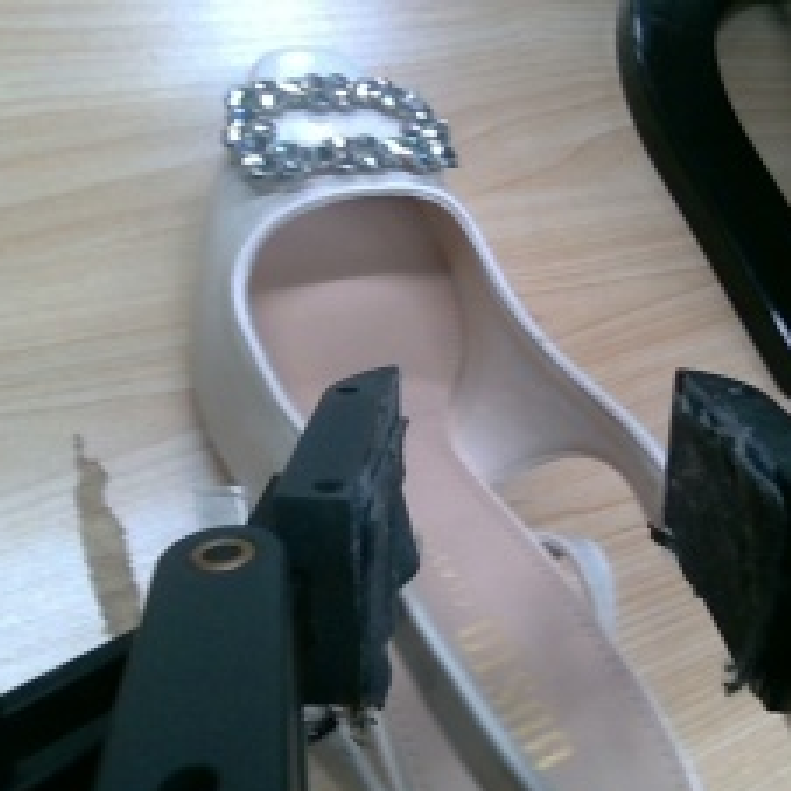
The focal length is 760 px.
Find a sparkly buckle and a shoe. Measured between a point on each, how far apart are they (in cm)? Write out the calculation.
Sparkly buckle: at (278, 162), depth ≈ 18.3 cm
Shoe: at (355, 285), depth ≈ 20.8 cm
Offset in the image plane ≈ 3.0 cm
Depth offset = 20.8 - 18.3 = 2.5 cm
Total distance = sqrt(offset in the image plane^2 + depth offset^2) = sqrt(3.0^2 + 2.5^2) = 3.9 cm
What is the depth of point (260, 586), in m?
0.068
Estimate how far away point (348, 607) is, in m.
0.078
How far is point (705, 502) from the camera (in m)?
0.096
